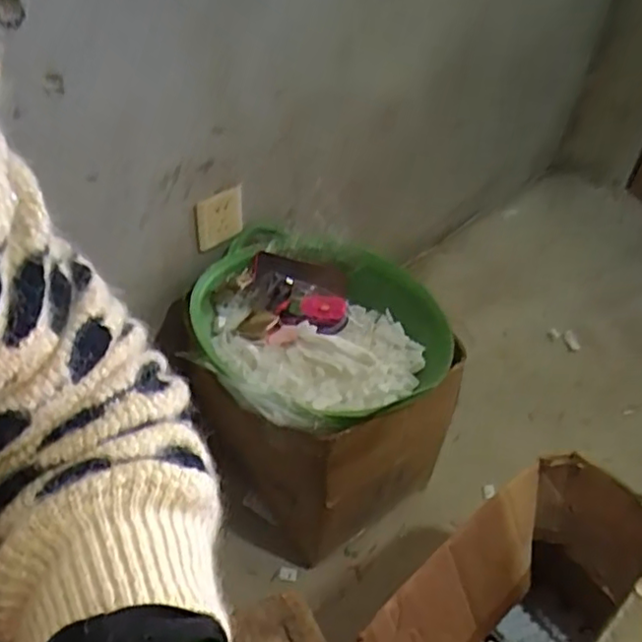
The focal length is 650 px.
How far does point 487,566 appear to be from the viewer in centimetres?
76.5

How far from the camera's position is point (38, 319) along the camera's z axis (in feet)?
0.780

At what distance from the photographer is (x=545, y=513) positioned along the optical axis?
0.878m

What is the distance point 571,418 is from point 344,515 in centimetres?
59.9

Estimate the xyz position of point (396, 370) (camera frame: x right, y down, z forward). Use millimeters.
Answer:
(113, 75, 973)

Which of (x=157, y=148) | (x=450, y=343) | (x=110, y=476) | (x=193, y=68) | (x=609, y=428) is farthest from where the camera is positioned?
(x=609, y=428)

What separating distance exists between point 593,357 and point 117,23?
1.146 meters

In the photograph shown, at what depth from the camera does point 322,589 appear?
1.013 metres

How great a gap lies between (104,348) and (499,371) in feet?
3.777

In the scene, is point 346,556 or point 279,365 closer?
point 279,365

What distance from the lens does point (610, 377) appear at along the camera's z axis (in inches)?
54.02

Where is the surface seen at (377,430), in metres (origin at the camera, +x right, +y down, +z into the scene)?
(0.076, 0.147, 0.864)

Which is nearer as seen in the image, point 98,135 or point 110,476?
point 110,476

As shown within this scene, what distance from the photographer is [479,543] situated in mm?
765

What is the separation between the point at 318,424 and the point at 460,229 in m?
0.977

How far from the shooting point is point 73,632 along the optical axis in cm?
19.8

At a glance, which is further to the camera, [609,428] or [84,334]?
[609,428]

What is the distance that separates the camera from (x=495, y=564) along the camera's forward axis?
2.524ft

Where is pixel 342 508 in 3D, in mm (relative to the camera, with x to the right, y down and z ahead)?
(30, 267, 921)

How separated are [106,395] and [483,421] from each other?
106.7 centimetres

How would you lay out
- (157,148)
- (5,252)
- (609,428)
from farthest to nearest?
1. (609,428)
2. (157,148)
3. (5,252)

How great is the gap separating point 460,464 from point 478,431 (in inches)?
3.47

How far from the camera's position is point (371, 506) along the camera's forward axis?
3.181 feet
